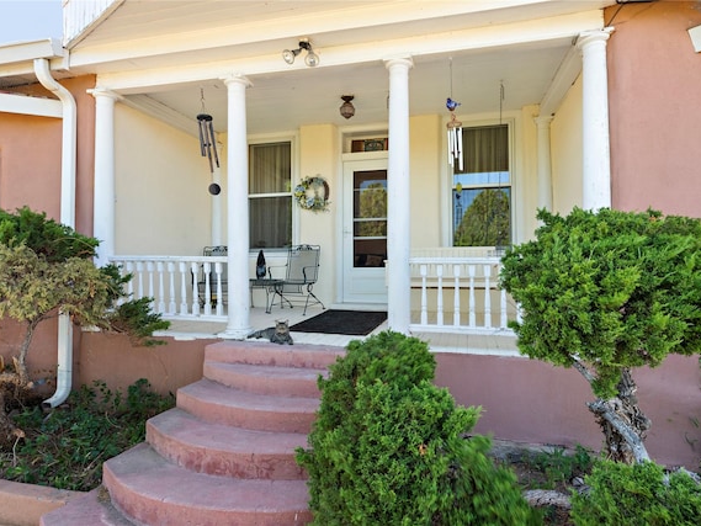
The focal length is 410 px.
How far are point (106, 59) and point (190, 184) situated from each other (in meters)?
2.04

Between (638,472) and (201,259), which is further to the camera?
(201,259)

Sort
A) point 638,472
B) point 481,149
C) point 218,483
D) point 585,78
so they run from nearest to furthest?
point 638,472 → point 218,483 → point 585,78 → point 481,149

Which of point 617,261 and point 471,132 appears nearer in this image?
point 617,261

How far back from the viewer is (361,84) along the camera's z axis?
4.28 m

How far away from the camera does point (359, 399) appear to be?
1632mm

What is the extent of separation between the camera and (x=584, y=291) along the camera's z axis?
145cm

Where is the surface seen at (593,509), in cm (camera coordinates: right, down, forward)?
(85, 86, 138)

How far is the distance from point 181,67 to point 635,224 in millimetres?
3869

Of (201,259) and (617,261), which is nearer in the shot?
(617,261)

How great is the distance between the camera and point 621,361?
1482 millimetres

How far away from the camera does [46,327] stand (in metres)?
4.05

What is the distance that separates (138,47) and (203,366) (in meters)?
2.87

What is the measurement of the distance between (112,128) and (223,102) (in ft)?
4.22

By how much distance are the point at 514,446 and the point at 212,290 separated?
400 centimetres

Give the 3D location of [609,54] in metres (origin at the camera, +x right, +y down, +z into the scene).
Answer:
(1.95, -1.57, 2.99)

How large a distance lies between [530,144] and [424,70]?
184 cm

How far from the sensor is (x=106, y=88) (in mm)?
4002

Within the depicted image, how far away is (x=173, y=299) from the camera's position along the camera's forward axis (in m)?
4.06

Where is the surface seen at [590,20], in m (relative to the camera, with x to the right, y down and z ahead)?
(1.78, -1.80, 2.94)

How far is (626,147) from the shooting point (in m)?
2.94

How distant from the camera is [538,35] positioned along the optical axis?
9.94 ft

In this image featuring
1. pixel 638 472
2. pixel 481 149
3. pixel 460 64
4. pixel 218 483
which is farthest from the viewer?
pixel 481 149
